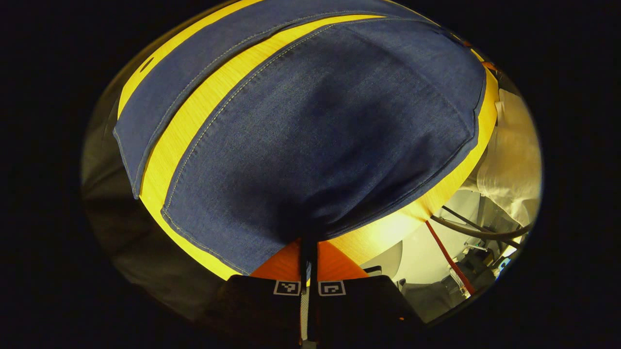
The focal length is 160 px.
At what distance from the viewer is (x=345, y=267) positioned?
80 millimetres

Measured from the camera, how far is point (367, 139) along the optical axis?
3.96 inches

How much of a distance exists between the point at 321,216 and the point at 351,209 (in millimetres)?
24

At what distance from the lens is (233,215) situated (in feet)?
0.391

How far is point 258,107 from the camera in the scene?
9.6 cm

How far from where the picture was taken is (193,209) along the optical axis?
4.68 inches

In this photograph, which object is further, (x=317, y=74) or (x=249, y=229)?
(x=249, y=229)

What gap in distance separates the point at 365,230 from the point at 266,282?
9.0 cm

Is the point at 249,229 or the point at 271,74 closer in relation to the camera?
the point at 271,74

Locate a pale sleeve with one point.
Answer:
(509, 160)

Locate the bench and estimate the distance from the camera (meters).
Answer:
(192, 126), 0.102 meters

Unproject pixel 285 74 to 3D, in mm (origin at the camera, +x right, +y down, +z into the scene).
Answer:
(-18, -84, 88)

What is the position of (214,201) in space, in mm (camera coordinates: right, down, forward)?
(-85, 25, 117)

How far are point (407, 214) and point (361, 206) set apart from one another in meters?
0.046

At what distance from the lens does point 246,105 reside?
9.5cm

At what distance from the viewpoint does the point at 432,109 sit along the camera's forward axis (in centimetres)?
8.8

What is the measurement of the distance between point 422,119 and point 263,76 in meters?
0.129

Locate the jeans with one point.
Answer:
(330, 126)

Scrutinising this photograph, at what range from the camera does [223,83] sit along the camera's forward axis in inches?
3.61
